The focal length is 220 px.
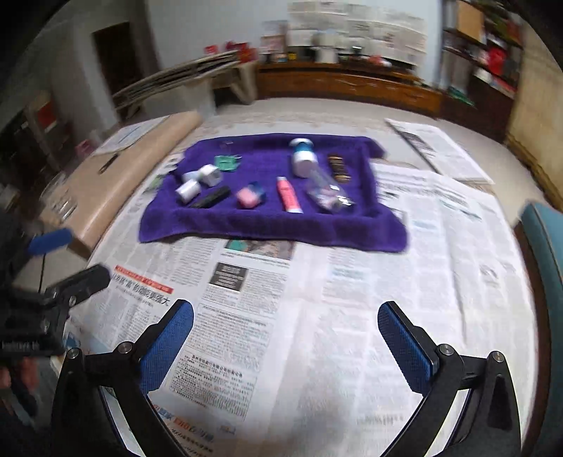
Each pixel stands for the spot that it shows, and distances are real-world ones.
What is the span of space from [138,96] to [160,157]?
129.9 centimetres

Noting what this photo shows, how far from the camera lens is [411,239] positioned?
0.840 ft

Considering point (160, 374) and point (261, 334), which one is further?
point (261, 334)

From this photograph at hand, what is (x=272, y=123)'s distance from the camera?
492mm

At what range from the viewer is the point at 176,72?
927 mm

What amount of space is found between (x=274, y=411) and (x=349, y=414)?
7.1 centimetres

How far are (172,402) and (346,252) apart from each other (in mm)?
266

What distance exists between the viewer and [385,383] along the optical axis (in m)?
0.160

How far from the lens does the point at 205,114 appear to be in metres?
1.443

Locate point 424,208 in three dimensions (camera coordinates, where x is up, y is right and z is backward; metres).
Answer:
(0.049, 0.215, -0.284)

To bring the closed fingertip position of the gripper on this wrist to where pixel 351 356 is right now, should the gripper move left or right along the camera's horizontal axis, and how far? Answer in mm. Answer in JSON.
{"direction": "right", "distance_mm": 63}

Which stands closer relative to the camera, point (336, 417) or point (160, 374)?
point (160, 374)

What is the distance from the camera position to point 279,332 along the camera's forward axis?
20.5 cm

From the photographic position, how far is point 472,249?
0.233m

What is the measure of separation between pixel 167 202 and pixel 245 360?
0.854 feet

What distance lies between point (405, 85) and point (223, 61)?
1.577 m

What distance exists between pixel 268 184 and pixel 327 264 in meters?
0.163

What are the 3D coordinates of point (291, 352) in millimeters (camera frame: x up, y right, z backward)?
(-109, 6, -191)

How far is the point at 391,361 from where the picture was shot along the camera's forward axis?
173 mm

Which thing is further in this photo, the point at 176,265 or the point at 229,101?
the point at 229,101

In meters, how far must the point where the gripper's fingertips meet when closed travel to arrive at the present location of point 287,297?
0.101

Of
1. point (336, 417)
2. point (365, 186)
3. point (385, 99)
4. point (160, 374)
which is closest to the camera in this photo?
point (160, 374)

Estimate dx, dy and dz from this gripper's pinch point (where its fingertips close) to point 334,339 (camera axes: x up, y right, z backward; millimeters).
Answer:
(-61, 47, -66)

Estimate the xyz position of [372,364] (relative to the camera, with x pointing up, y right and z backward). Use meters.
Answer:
(-0.121, 0.085, -0.175)

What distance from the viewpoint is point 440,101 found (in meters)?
1.349

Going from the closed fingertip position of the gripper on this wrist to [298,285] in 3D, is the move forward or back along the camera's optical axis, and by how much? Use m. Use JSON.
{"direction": "forward", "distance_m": 0.105}

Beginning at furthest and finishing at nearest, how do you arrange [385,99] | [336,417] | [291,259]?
1. [385,99]
2. [291,259]
3. [336,417]
